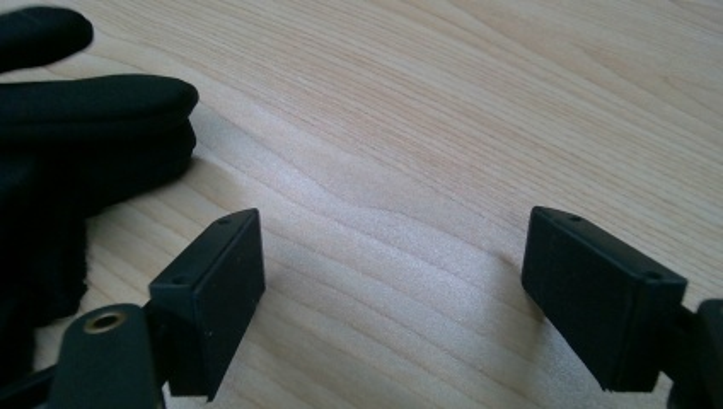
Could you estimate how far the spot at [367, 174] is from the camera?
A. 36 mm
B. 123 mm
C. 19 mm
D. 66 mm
B
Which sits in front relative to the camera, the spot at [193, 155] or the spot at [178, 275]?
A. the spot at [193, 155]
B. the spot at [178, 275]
B
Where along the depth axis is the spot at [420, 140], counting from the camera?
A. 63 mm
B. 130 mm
B
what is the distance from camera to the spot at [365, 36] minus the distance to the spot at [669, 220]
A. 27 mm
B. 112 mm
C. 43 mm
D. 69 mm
C
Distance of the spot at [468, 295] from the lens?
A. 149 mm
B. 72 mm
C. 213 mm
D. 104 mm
D
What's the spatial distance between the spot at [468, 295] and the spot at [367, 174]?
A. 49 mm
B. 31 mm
A
